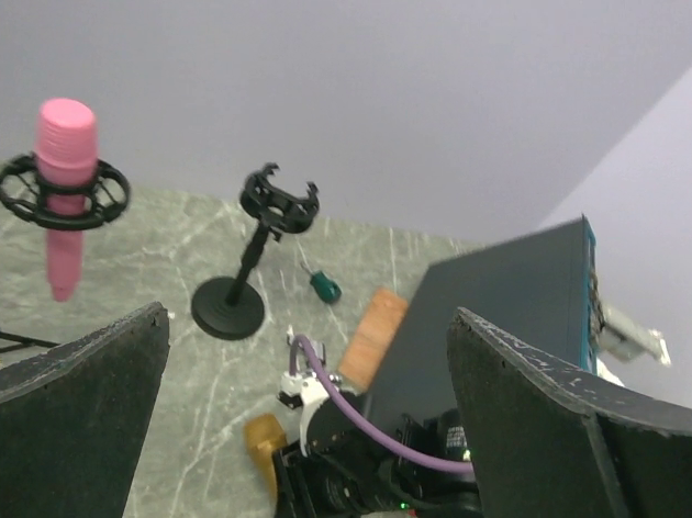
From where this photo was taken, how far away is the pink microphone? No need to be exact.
36 cm

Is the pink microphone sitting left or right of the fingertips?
left

